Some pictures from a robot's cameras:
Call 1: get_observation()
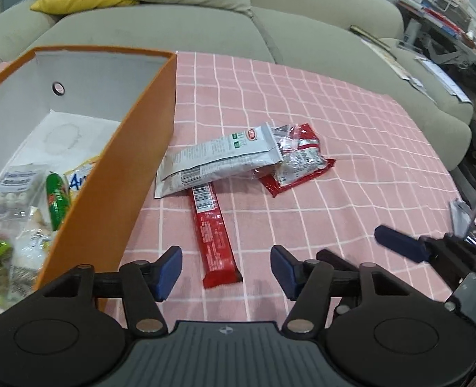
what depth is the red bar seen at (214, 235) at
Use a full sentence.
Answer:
The z-distance from the camera to the red bar seen at (214, 235) is 24.5 centimetres.
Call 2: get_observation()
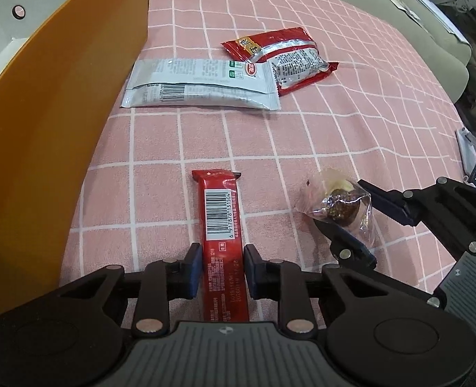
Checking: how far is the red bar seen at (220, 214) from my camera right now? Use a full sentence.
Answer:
In camera coordinates, the red bar seen at (220, 214) has a depth of 16.1 centimetres.
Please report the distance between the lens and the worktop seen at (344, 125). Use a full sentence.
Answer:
The camera sees the worktop seen at (344, 125) at a depth of 25.0 centimetres.
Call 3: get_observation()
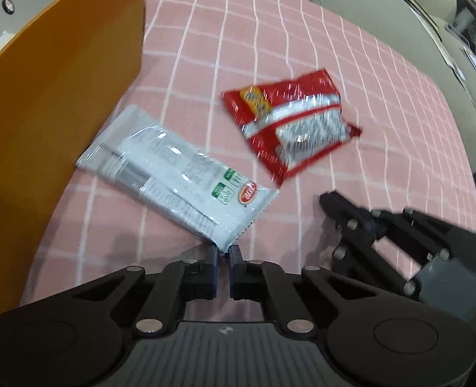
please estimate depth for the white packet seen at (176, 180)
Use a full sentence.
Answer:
Along the camera's viewing axis, the white packet seen at (176, 180) is 17.0 centimetres out.
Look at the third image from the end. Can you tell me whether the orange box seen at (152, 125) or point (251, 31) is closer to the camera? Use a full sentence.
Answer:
When the orange box seen at (152, 125) and point (251, 31) are compared by distance to the camera, the closer is the orange box seen at (152, 125).
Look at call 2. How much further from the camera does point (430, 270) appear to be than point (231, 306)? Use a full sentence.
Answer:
Taking point (231, 306) as the reference, point (430, 270) is farther away by 7.6 centimetres.
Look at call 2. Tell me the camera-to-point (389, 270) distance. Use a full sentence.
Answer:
The estimated depth of point (389, 270) from the camera is 20.2 centimetres.
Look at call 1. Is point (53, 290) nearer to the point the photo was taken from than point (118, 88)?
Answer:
Yes
